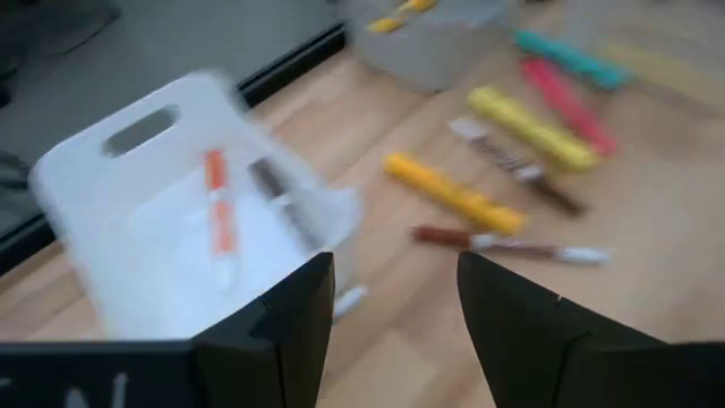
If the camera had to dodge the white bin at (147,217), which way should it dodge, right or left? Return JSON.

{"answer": "right"}

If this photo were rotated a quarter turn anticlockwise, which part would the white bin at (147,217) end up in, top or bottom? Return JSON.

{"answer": "bottom"}

